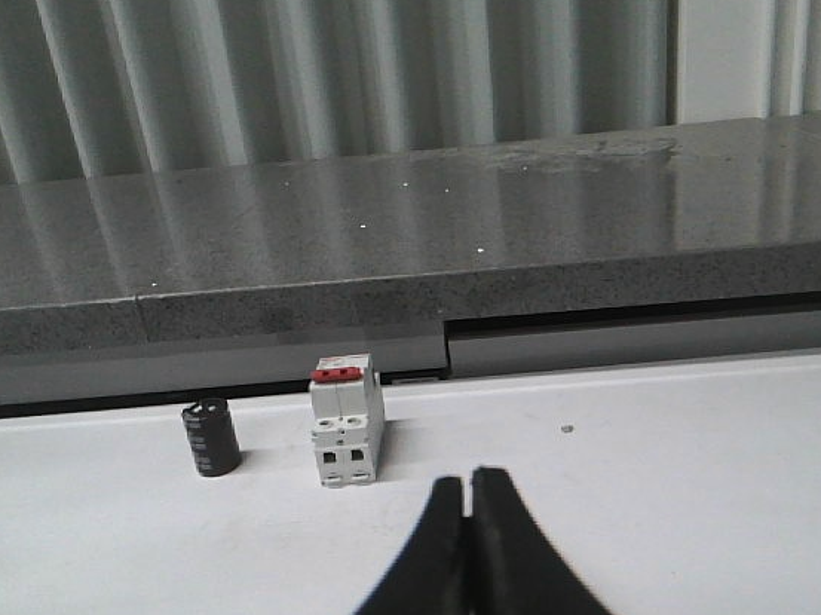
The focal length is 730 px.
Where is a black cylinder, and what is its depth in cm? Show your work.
Position in the image: (207, 419)
Opposite edges: (201, 399), (221, 474)
Span in pixels = √((221 − 201)² + (474 − 399)²) = 78 px
Actual span ≈ 5.2 cm
Distance = focal length × actual span / span in pixels = 730 × 5.2 / 78 = 48.7 cm
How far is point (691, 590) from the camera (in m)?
0.365
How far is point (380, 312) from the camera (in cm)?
56.4
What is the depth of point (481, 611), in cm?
9.0
